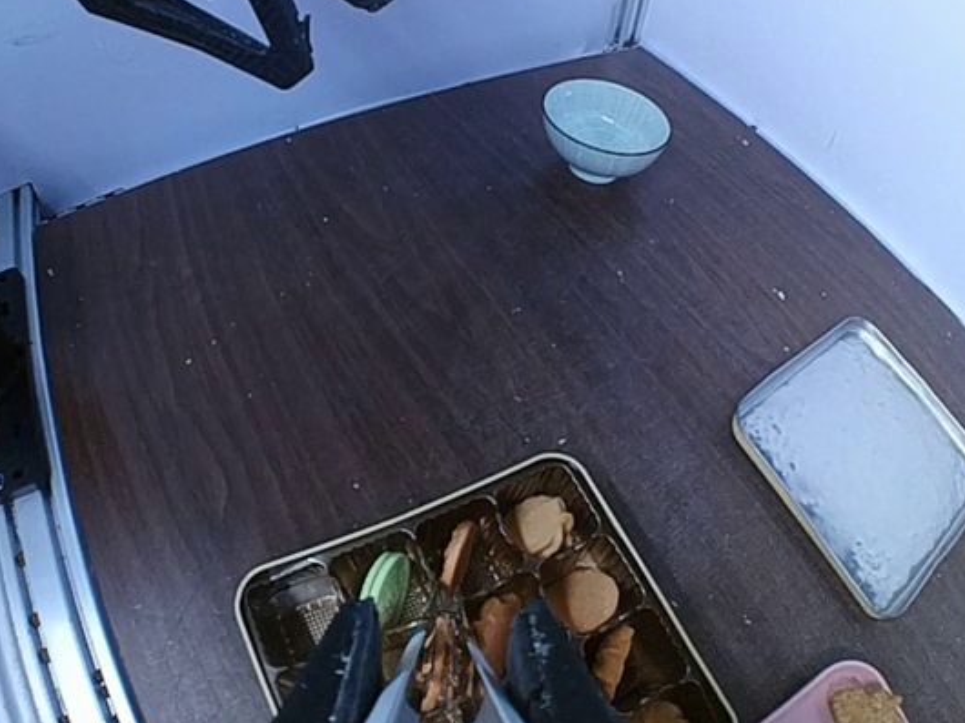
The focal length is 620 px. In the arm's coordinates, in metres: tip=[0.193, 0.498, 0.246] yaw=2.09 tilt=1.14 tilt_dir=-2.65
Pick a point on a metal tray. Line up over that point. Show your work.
Metal tray: at (290, 600)
Where the gripper would land: (423, 708)
Gap right in the image ≈ -0.064 m
Gap up in the image ≈ 0.049 m
Image right, in the arm's axes = (cos(yaw), sin(yaw)) = (cos(2.09), sin(2.09)) = (-0.496, 0.868)
Image up, in the arm's axes = (-sin(yaw), cos(yaw)) = (-0.868, -0.496)
Move = gap right · image right + gap up · image up = -0.064 · (-0.496, 0.868) + 0.049 · (-0.868, -0.496) = (-0.011, -0.080) m
New position = tip + move = (0.193, 0.498) + (-0.011, -0.080) = (0.182, 0.418) m
Distance to move = √((-0.011)² + (-0.080)²) = 0.081 m
Lined up before moving (within 0.02 m)? 0.081 ≥ 0.02, so no
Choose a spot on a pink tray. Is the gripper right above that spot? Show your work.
Pink tray: at (803, 714)
Where the gripper would land: (423, 708)
Gap right in the image ≈ 0.212 m
Gap up in the image ≈ -0.032 m
Image right, in the arm's axes = (cos(yaw), sin(yaw)) = (cos(2.09), sin(2.09)) = (-0.496, 0.868)
Image up, in the arm's axes = (-sin(yaw), cos(yaw)) = (-0.868, -0.496)
Move = gap right · image right + gap up · image up = 0.212 · (-0.496, 0.868) + (-0.032) · (-0.868, -0.496) = (-0.077, 0.200) m
New position = tip + move = (0.193, 0.498) + (-0.077, 0.200) = (0.116, 0.698) m
Distance to move = √((-0.077)² + 0.200²) = 0.214 m
Lined up (within 0.02 m)? 0.214 ≥ 0.02, so no
